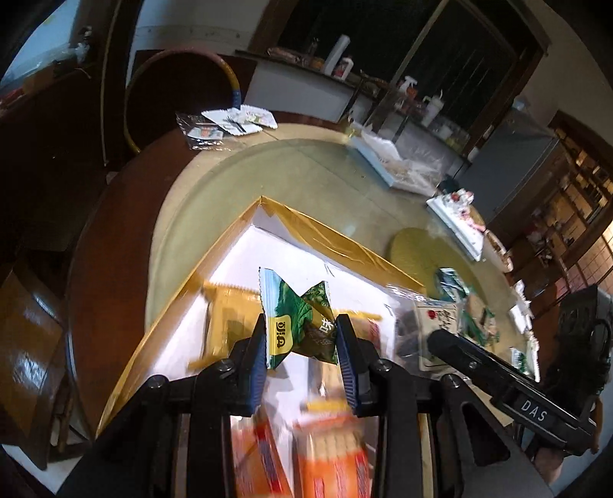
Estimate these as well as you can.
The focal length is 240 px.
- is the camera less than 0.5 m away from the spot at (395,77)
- No.
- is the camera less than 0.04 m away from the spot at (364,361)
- No.
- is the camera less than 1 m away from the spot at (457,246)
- Yes.
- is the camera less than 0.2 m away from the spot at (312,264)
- No.
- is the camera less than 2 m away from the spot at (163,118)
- Yes.
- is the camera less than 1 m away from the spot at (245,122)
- Yes.
